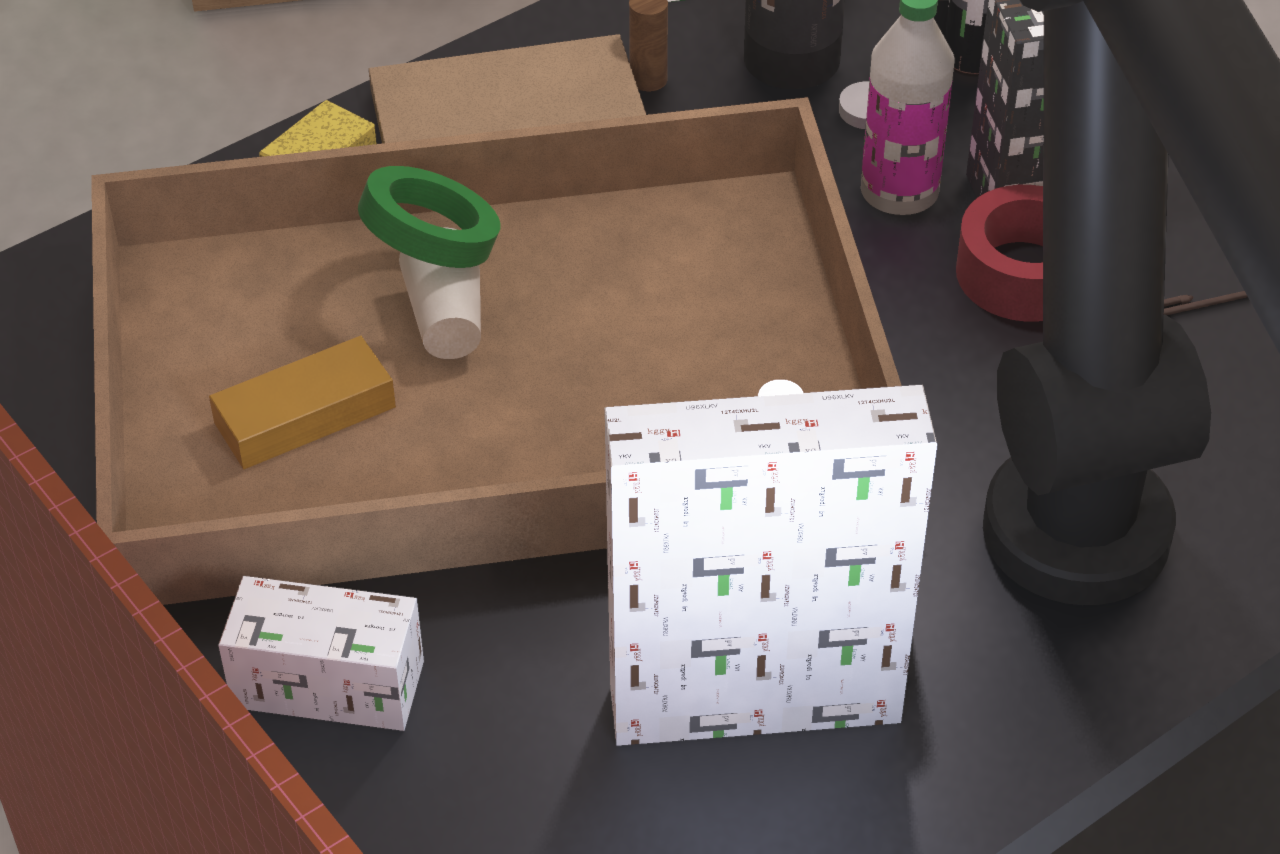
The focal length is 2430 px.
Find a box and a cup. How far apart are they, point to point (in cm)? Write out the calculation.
Box: at (323, 652), depth ≈ 166.4 cm
Cup: at (444, 305), depth ≈ 191.2 cm
Difference in the image plane ≈ 25.8 cm
Depth difference = 191.2 - 166.4 = 24.8 cm
Total distance = √(difference in the image plane² + depth difference²) = √(25.8² + 24.8²) = 35.8 cm
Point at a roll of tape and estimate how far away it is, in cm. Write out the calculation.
Location: (423, 234)
Edge pixels: (363, 190), (493, 242)
Size in the image = √((493 - 363)² + (242 - 190)²) = 140 px
Real size ≈ 11.0 cm
Depth = focal length · real size / size in the image = 2430 · 11.0 / 140 = 190.9 cm
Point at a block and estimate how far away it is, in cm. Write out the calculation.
Location: (302, 401)
Edge pixels: (221, 434), (384, 369)
Size in the image = √((384 - 221)² + (434 - 369)²) = 175 px
Real size ≈ 13.6 cm
Depth = focal length · real size / size in the image = 2430 · 13.6 / 175 = 188.8 cm
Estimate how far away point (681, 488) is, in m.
1.50
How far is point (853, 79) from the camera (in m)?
2.19
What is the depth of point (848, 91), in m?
2.16
